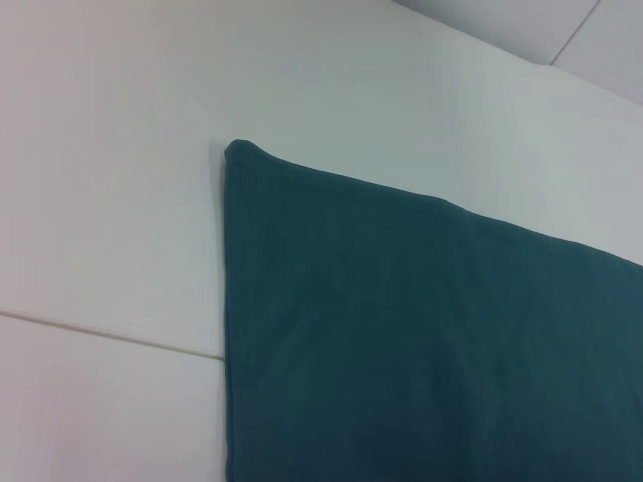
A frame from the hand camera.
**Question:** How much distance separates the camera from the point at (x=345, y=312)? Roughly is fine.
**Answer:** 36 centimetres

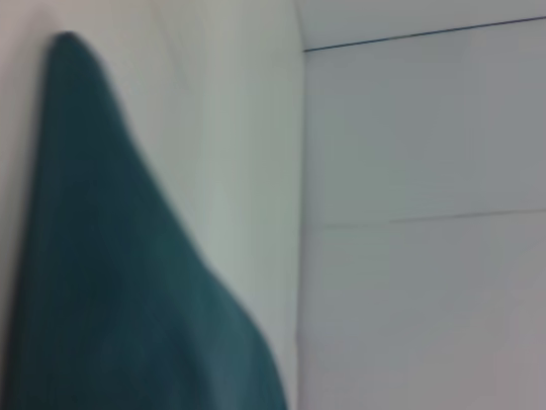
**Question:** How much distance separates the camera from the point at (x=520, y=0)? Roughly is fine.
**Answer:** 106 centimetres

